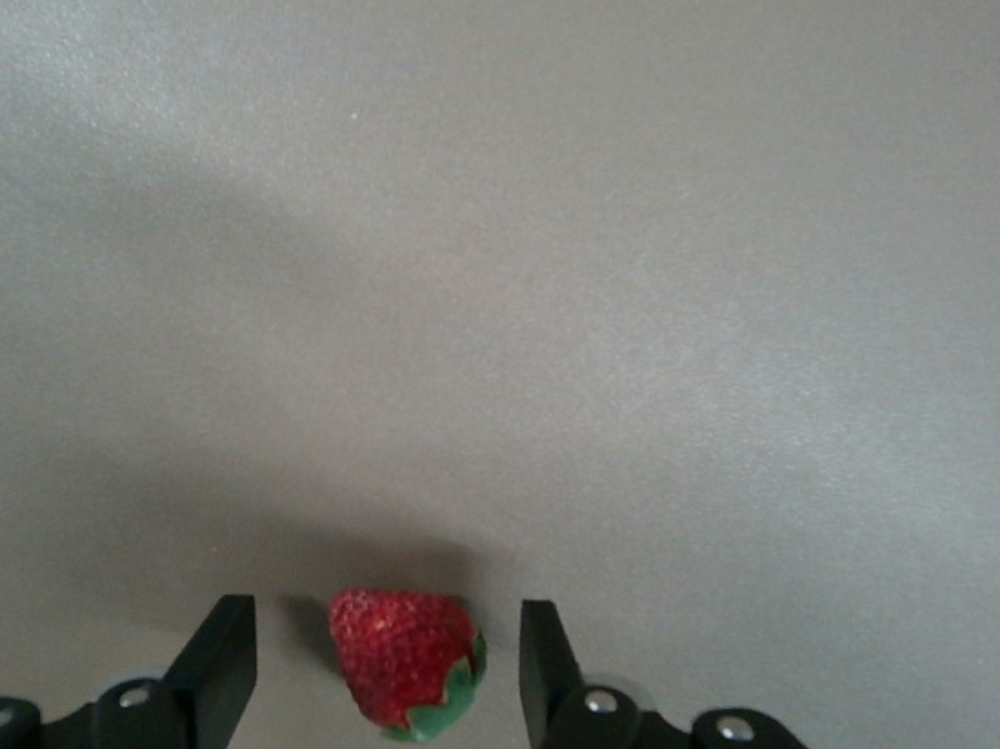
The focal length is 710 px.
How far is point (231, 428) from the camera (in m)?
0.163
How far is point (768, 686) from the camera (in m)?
0.178
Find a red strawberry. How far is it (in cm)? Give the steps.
Pixel: (411, 651)
Opposite edges: (407, 593), (407, 740)
Apparent span = 740 − 593 = 147 px
Physical span ≈ 3.0 cm
Distance = focal length × physical span ÷ apparent span = 710 × 3.0 ÷ 147 = 14.5 cm
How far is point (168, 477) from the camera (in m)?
0.163
